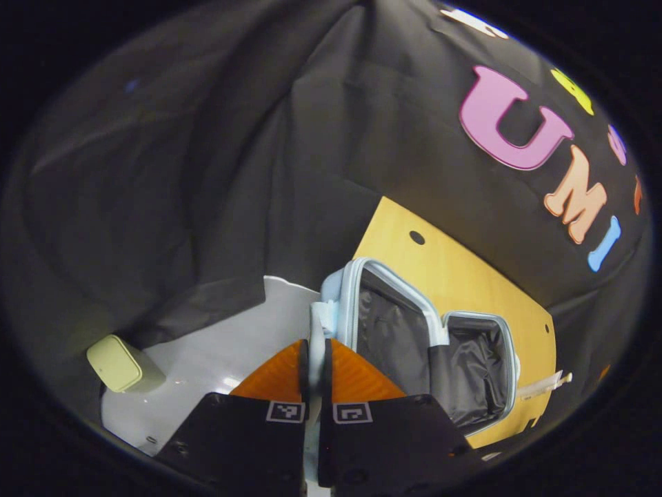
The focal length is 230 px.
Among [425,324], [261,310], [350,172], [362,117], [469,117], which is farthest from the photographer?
[261,310]

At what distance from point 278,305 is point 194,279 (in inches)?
21.53

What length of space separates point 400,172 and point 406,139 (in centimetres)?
12.2

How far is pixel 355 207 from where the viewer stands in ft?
2.46

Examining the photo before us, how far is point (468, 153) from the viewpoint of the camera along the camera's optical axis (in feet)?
1.55

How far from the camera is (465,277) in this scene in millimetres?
557

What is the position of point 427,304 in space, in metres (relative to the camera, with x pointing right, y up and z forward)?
(0.148, -0.096, 0.305)

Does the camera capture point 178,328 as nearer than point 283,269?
Yes

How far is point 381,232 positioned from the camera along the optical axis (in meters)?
0.56

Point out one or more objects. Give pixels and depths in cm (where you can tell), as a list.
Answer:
- white floor [211, 366]: 77.1 cm
- pale blue hard-shell suitcase [432, 338]

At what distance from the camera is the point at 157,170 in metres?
0.31

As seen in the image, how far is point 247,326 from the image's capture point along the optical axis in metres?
0.98

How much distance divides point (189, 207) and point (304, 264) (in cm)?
64.3

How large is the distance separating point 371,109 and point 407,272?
50.5 centimetres

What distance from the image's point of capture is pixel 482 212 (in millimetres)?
566

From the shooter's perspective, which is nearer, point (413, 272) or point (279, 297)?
point (413, 272)

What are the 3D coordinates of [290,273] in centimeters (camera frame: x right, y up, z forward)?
(-20.7, -14.2, 111.0)

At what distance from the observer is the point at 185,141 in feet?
1.06
